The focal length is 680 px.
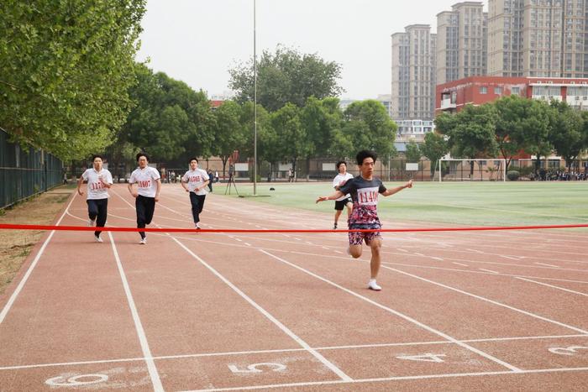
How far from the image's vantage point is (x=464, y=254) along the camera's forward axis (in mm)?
13156

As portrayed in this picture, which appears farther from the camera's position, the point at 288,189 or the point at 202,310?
the point at 288,189

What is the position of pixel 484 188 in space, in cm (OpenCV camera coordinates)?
(1456, -58, 5228)

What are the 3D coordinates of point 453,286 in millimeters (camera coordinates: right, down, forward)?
(2226, 1269, 9555)

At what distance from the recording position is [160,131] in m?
70.2

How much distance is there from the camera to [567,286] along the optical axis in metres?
9.58

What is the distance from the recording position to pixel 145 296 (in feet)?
28.8

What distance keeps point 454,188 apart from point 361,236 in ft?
151

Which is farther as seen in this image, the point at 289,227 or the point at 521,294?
the point at 289,227

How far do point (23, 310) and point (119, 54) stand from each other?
2087cm

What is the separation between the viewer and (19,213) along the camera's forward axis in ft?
79.0

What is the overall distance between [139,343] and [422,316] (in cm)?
309

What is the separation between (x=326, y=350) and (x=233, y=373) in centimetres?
105

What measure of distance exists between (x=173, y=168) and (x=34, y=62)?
61.2 metres

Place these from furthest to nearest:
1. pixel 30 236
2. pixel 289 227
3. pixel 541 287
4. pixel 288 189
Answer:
pixel 288 189 > pixel 289 227 > pixel 30 236 > pixel 541 287

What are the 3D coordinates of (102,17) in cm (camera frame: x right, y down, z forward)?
(-579, -540, 2062)

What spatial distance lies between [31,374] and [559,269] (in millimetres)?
8610

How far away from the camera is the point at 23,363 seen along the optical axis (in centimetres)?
580

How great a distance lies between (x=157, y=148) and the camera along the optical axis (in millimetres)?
69688

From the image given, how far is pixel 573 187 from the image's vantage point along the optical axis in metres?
51.9

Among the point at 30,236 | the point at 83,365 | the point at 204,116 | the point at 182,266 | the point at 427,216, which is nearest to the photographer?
the point at 83,365

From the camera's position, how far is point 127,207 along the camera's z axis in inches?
1153

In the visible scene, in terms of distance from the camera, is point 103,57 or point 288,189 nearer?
point 103,57
